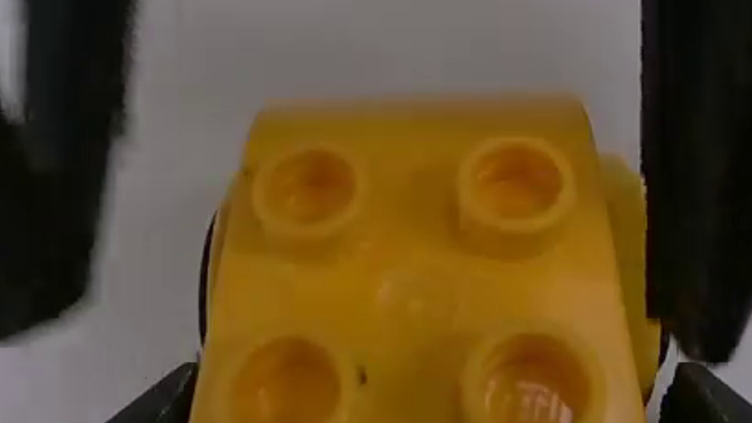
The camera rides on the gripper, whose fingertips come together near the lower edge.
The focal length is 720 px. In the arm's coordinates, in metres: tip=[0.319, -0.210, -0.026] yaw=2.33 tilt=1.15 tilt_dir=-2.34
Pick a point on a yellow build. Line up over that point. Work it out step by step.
Yellow build: at (409, 306)
Where the gripper would land: (431, 409)
Error right in the image ≈ 0.002 m
Error up in the image ≈ -0.007 m (measured in the arm's xy plane; from this camera angle, the point appears above the landing spot)
Image right, in the arm's axes = (cos(yaw), sin(yaw)) = (cos(2.33), sin(2.33)) = (-0.688, 0.725)
Image up, in the arm's axes = (-sin(yaw), cos(yaw)) = (-0.725, -0.688)
Move = error right × image right + error up × image up = 0.002 × (-0.688, 0.725) + (-0.007) × (-0.725, -0.688) = (0.004, 0.006) m
Target = tip + move = (0.319, -0.210) + (0.004, 0.006) = (0.323, -0.204) m
Length of the move = √(0.004² + 0.006²) = 0.007 m
Lined up already (within 0.02 m)? 0.007 < 0.02, so yes
